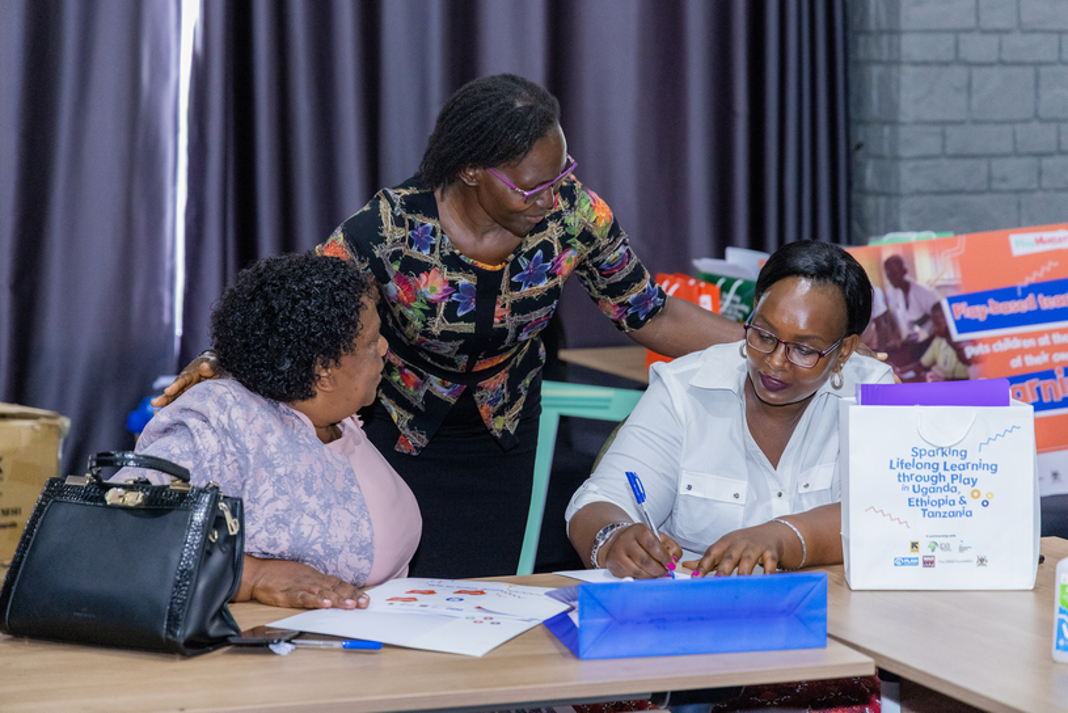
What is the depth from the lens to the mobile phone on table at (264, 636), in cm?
387.9
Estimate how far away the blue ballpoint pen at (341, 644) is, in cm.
387.4
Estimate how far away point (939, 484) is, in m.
4.053
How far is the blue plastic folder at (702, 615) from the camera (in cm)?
384.3
